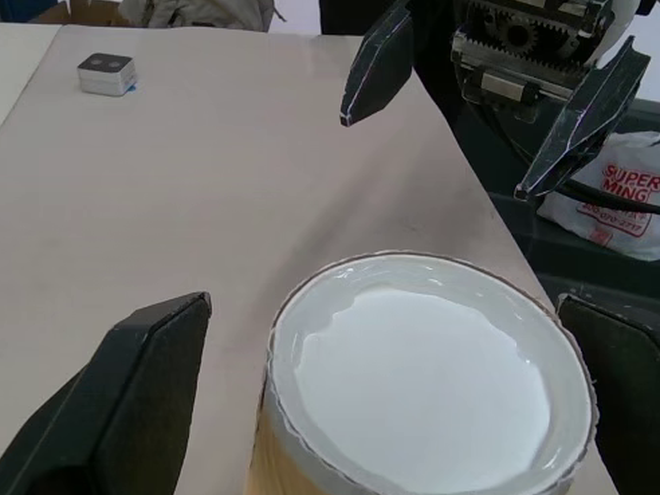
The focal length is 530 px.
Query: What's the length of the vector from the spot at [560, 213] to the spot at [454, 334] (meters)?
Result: 1.132 m.
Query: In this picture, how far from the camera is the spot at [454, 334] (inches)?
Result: 3.5 in.
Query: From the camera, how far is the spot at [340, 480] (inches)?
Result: 2.7 in.
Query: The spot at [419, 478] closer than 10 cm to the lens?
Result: Yes.
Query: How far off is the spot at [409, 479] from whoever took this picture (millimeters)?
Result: 68 mm.
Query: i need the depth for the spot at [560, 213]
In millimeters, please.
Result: 1116 mm.
